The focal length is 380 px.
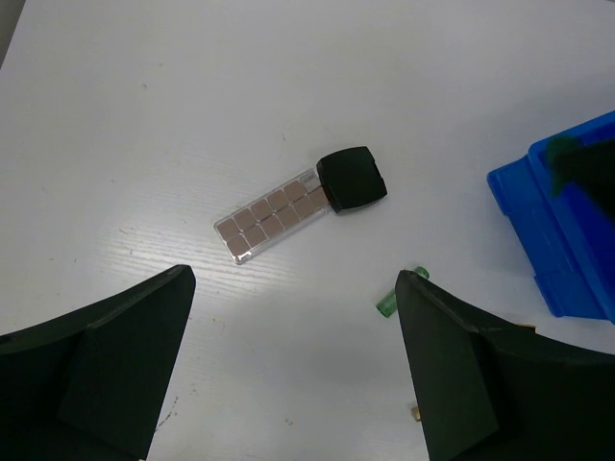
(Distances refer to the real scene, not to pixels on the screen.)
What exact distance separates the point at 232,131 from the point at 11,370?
397 mm

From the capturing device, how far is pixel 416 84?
1.533 ft

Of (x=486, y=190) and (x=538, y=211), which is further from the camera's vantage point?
(x=486, y=190)

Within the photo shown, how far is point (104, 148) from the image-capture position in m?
0.411

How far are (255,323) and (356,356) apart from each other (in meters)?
0.114

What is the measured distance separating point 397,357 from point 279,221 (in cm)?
19.7

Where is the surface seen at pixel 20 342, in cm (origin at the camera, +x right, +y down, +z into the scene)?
(-5.7, 2.1, 7.4)

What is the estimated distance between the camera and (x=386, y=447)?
15.52 inches

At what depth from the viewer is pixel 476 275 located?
17.16 inches

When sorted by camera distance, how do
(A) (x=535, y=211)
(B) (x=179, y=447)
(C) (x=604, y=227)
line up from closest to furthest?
(B) (x=179, y=447)
(A) (x=535, y=211)
(C) (x=604, y=227)

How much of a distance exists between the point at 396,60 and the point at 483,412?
0.474 meters

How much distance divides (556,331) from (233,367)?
1.218 ft

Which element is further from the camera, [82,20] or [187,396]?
[82,20]

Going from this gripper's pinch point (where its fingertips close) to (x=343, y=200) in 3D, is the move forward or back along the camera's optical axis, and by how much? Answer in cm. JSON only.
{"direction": "forward", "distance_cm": 25.4}

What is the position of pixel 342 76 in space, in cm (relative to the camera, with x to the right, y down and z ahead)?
(4.3, -19.2, 45.7)

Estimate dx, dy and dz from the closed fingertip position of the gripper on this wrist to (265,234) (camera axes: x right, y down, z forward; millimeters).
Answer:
(-39, -16, 257)

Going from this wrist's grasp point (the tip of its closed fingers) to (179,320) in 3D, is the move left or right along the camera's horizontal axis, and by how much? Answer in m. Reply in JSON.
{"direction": "left", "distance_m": 0.041}

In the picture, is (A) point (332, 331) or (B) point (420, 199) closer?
(A) point (332, 331)

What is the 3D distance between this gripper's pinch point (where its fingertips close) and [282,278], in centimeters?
26.3

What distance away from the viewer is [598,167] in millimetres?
272

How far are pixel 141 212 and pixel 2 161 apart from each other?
15.6 cm

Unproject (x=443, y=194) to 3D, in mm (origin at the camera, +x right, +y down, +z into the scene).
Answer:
(161, -47, 447)

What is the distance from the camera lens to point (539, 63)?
49.4cm

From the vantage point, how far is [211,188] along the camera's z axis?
0.417 meters

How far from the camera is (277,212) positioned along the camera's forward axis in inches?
16.19

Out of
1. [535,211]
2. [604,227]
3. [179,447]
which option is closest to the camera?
[179,447]

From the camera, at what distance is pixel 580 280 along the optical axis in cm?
37.6
